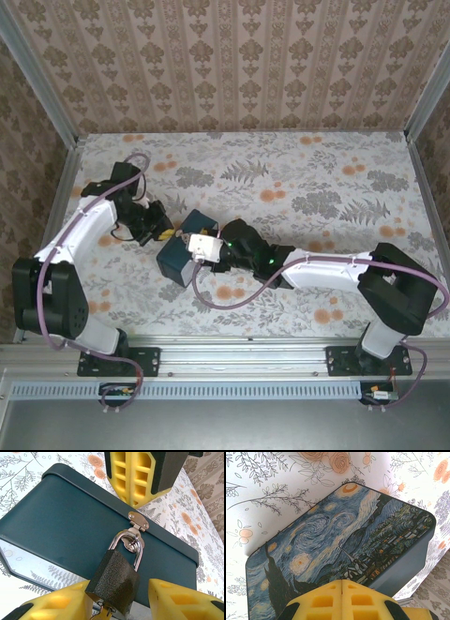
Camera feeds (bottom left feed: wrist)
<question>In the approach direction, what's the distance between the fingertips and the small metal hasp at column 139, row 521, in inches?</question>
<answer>1.8 inches.</answer>
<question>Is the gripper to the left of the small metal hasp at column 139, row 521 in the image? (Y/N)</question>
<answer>Y.</answer>
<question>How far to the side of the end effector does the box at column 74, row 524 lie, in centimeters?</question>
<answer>3.3 centimeters to the left.</answer>
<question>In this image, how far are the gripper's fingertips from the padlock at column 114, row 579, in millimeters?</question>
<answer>19 millimeters.</answer>
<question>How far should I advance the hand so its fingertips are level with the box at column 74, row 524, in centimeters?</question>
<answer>2.4 centimeters.</answer>
